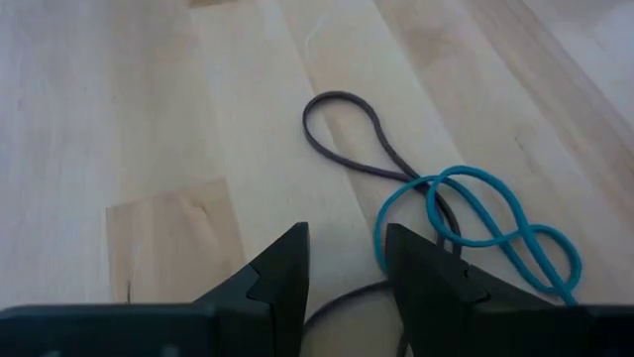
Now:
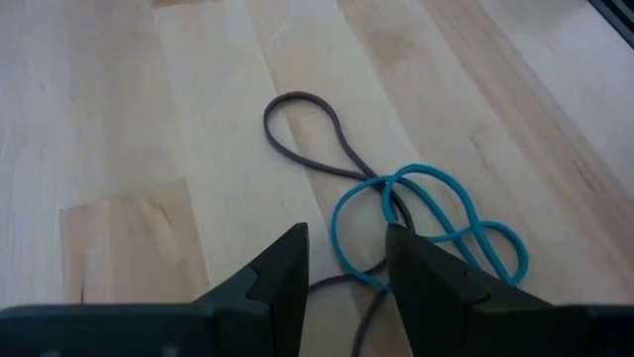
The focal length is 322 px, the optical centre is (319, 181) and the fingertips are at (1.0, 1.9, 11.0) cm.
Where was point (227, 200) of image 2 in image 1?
[267, 201]
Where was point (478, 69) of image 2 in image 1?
[521, 66]
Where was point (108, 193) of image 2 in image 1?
[150, 193]
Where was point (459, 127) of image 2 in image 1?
[502, 126]
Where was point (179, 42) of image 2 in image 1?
[216, 41]
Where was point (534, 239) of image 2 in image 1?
[587, 243]
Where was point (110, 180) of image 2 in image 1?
[152, 180]
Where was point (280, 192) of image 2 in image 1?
[321, 193]
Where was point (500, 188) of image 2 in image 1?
[549, 191]
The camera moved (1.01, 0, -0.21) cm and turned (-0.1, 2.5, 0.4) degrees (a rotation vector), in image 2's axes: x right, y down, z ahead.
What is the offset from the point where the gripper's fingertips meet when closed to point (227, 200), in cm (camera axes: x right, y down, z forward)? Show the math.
Same point in image 1: (267, 201)
Lens distortion: small
Without the rotation = (267, 201) rotated by (0.1, -2.5, -0.4) degrees = (253, 201)
Shift in x = 253 − 227 = 26 px
Pixels from centre = 253 − 319 = -66 px
Depth = (focal length × move right − pixels from centre × move ahead) / shift = (322 × 1.01 − (-66) × (-0.21)) / 26 = (325.22 − 13.86) / 26 = 311.36 / 26 = 12.0 cm
Right of the camera = (x − centre x) × depth / focal length = (227 − 319) × 12.0 / 322 = -3.4 cm
Down from the camera = (y − centre y) × depth / focal length = (200 − 181) × 12.0 / 322 = 0.7 cm
Offset = (right, down, depth) − fingertips = (-3.4, 0.7, 12.0) − (1.0, 1.9, 11.0) = (-4.4, -1.2, 1.0) cm
Is that point where the fingertips would close? maybe
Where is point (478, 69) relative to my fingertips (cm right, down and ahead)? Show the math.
Same point in image 1: (521, 66)
Lens distortion: small
Without the rotation = (521, 66) rotated by (0.1, -2.5, -0.4) degrees = (501, 67)
Shift in x = 501 − 478 = 23 px
Pixels from centre = 501 − 319 = 182 px
Depth = (focal length × move right − pixels from centre × move ahead) / shift = (322 × 1.01 − 182 × (-0.21)) / 23 = (325.22 − (-38.22)) / 23 = 363.44 / 23 = 15.8 cm
Right of the camera = (x − centre x) × depth / focal length = (478 − 319) × 15.8 / 322 = 7.8 cm
Down from the camera = (y − centre y) × depth / focal length = (69 − 181) × 15.8 / 322 = -5.5 cm
Offset = (right, down, depth) − fingertips = (7.8, -5.5, 15.8) − (1.0, 1.9, 11.0) = (6.8, -7.4, 4.8) cm
Is that point where the fingertips would close? no
